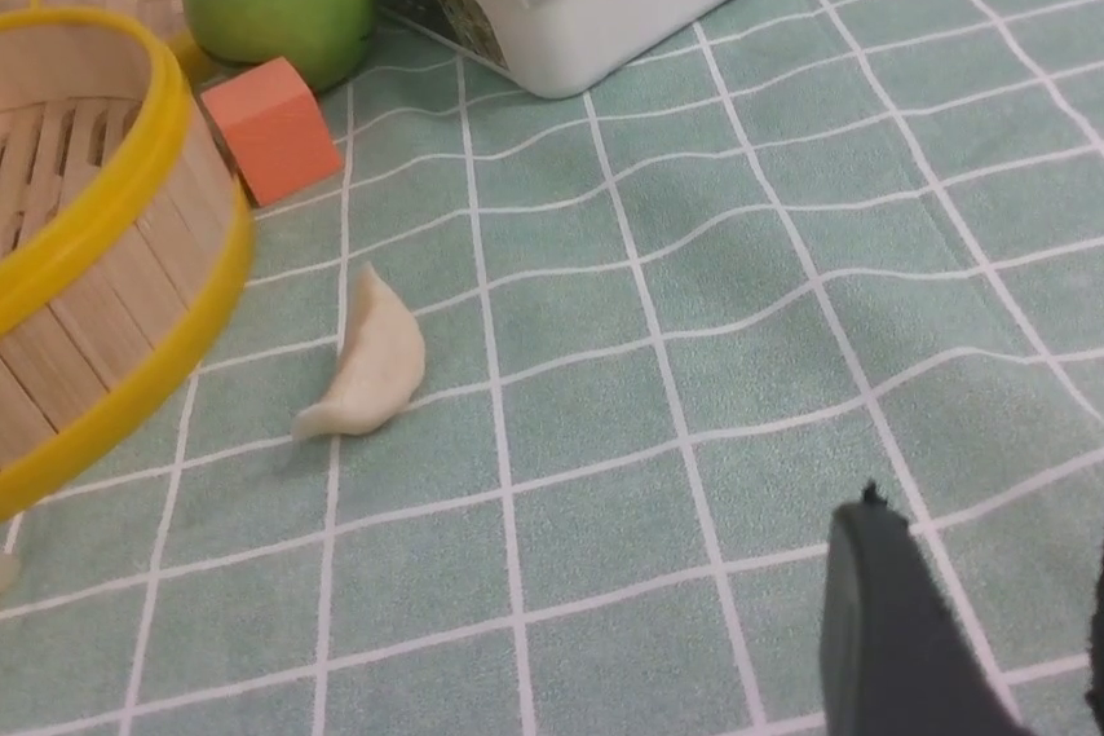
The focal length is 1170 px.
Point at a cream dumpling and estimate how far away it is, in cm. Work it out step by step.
Location: (371, 362)
Edge pixels: (339, 354), (420, 386)
Size in pixels = sqrt((420 - 339)^2 + (386 - 354)^2) = 87 px
Real size ≈ 2.4 cm
Distance from the camera = focal length * real size / size in pixels = 1170 * 2.4 / 87 = 32.3 cm
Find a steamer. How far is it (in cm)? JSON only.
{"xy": [12, 335], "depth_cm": 32.3}
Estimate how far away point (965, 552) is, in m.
0.255
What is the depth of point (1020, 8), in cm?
40.9
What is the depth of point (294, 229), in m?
0.423
